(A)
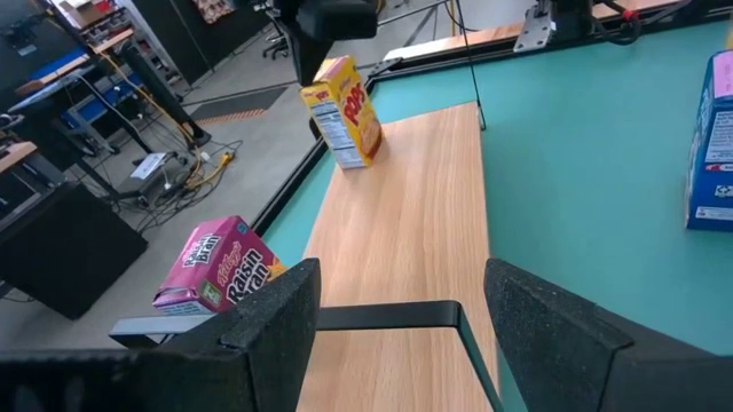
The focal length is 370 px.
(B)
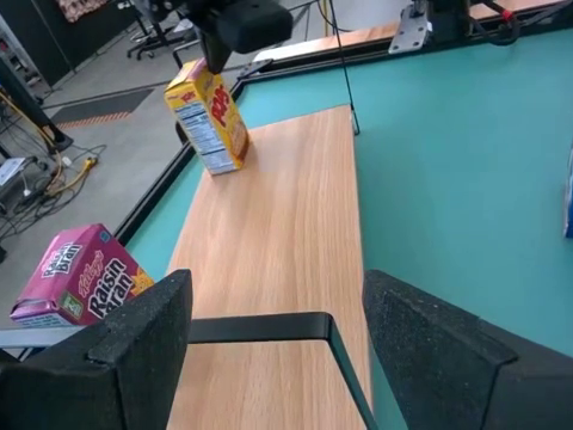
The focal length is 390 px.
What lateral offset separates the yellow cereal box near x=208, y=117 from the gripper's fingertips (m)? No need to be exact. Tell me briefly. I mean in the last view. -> Maybe 0.05m left.
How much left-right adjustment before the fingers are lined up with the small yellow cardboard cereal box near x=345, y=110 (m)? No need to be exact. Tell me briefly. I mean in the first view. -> Approximately 0.04m left.
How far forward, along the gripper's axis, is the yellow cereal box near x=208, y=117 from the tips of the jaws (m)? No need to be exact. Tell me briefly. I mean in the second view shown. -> Close to 0.35m.
